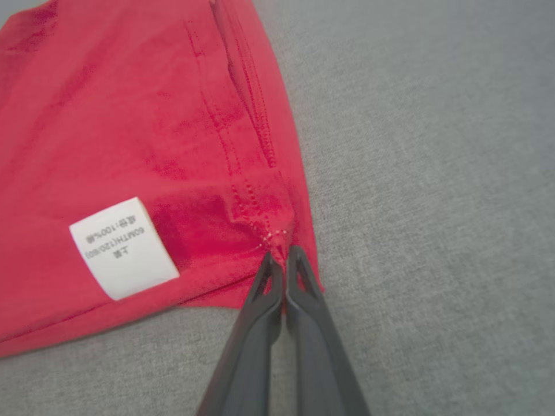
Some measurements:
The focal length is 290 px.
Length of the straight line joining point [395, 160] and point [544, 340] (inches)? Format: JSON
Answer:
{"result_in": 3.0}
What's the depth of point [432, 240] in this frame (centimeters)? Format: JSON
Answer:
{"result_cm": 9.8}
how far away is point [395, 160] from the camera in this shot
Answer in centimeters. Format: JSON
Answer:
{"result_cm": 11.3}
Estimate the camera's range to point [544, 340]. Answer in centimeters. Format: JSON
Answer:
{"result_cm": 8.0}
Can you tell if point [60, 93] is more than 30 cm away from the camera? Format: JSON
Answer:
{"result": false}
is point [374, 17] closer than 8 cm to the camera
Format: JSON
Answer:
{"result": false}
